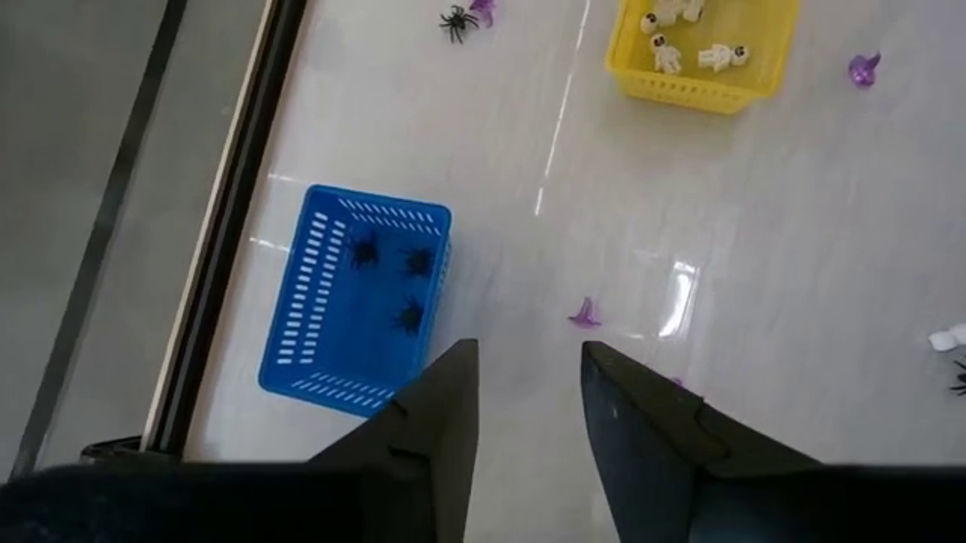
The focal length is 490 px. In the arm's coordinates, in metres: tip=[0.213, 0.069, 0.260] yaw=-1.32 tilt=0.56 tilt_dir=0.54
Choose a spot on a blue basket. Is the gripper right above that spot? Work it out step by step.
Blue basket: pixel (343, 352)
Going straight down, the gripper lands at: (565, 364)
Offset right in the image ≈ -0.176 m
Offset up in the image ≈ 0.011 m
Image right, in the arm's axes = (cos(yaw), sin(yaw)) = (cos(-1.32), sin(-1.32)) = (0.248, -0.969)
Image up, in the arm's axes = (-sin(yaw), cos(yaw)) = (0.969, 0.248)
Move = offset right * image right + offset up * image up = -0.176 * (0.248, -0.969) + 0.011 * (0.969, 0.248) = (-0.033, 0.173) m
Goal = tip + move = (0.213, 0.069) + (-0.033, 0.173) = (0.180, 0.242) m
Distance to move = sqrt((-0.033)^2 + 0.173^2) = 0.176 m
Lined up (within 0.02 m)? 0.176 >= 0.02, so no
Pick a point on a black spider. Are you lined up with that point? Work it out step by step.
Black spider: pixel (408, 322)
Going straight down, the gripper lands at: (565, 364)
Offset right in the image ≈ -0.121 m
Offset up in the image ≈ 0.034 m
Image right, in the arm's axes = (cos(yaw), sin(yaw)) = (cos(-1.32), sin(-1.32)) = (0.248, -0.969)
Image up, in the arm's axes = (-sin(yaw), cos(yaw)) = (0.969, 0.248)
Move = offset right * image right + offset up * image up = -0.121 * (0.248, -0.969) + 0.034 * (0.969, 0.248) = (0.003, 0.126) m
Goal = tip + move = (0.213, 0.069) + (0.003, 0.126) = (0.216, 0.195) m
Distance to move = sqrt(0.003^2 + 0.126^2) = 0.126 m
Lined up (within 0.02 m)? 0.126 >= 0.02, so no
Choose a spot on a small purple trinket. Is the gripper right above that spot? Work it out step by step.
Small purple trinket: pixel (864, 65)
Going straight down, the gripper lands at: (565, 364)
Offset right in the image ≈ 0.226 m
Offset up in the image ≈ 0.215 m
Image right, in the arm's axes = (cos(yaw), sin(yaw)) = (cos(-1.32), sin(-1.32)) = (0.248, -0.969)
Image up, in the arm's axes = (-sin(yaw), cos(yaw)) = (0.969, 0.248)
Move = offset right * image right + offset up * image up = 0.226 * (0.248, -0.969) + 0.215 * (0.969, 0.248) = (0.264, -0.166) m
Goal = tip + move = (0.213, 0.069) + (0.264, -0.166) = (0.477, -0.097) m
Distance to move = sqrt(0.264^2 + (-0.166)^2) = 0.312 m
Lined up (within 0.02 m)? 0.312 >= 0.02, so no
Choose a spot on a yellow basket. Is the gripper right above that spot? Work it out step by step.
Yellow basket: pixel (752, 23)
Going straight down, the gripper lands at: (565, 364)
Offset right in the image ≈ 0.151 m
Offset up in the image ≈ 0.255 m
Image right, in the arm's axes = (cos(yaw), sin(yaw)) = (cos(-1.32), sin(-1.32)) = (0.248, -0.969)
Image up, in the arm's axes = (-sin(yaw), cos(yaw)) = (0.969, 0.248)
Move = offset right * image right + offset up * image up = 0.151 * (0.248, -0.969) + 0.255 * (0.969, 0.248) = (0.285, -0.083) m
Goal = tip + move = (0.213, 0.069) + (0.285, -0.083) = (0.498, -0.014) m
Distance to move = sqrt(0.285^2 + (-0.083)^2) = 0.297 m
Lined up (within 0.02 m)? 0.297 >= 0.02, so no
